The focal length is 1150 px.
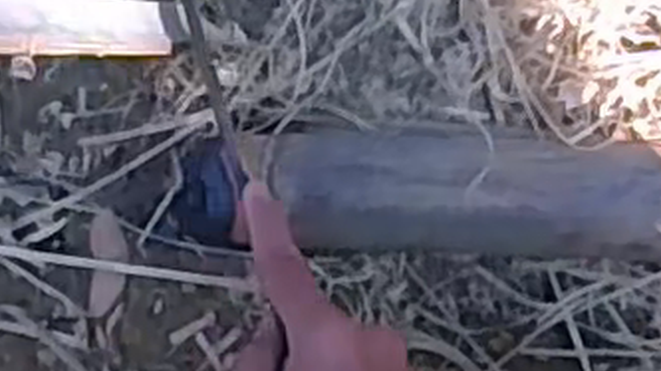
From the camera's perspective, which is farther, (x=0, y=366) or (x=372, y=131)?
(x=0, y=366)

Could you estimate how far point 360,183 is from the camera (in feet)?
1.87

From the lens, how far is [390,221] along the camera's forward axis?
1.868 ft

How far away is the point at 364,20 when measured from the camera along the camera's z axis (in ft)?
1.96

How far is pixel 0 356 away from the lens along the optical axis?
0.64m

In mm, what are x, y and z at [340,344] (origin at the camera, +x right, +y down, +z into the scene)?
(4, 59, 424)

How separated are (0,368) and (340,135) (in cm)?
22.9

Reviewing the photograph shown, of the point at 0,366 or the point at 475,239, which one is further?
the point at 0,366

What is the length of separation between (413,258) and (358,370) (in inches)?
7.25

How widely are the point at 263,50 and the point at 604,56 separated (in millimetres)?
176

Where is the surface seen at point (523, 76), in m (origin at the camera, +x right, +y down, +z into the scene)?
(0.096, -0.055, 0.568)

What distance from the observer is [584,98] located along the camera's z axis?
0.59 m

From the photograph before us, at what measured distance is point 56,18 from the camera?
469 mm

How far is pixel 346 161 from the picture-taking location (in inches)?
22.41

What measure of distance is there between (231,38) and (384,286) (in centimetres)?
15.2

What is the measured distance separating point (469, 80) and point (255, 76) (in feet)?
0.37

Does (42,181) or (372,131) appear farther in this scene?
(42,181)

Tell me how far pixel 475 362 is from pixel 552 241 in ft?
0.26

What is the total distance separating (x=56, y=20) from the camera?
18.40 inches

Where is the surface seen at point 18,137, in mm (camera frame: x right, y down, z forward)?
(-167, -26, 632)

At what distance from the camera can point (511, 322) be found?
1.937 ft
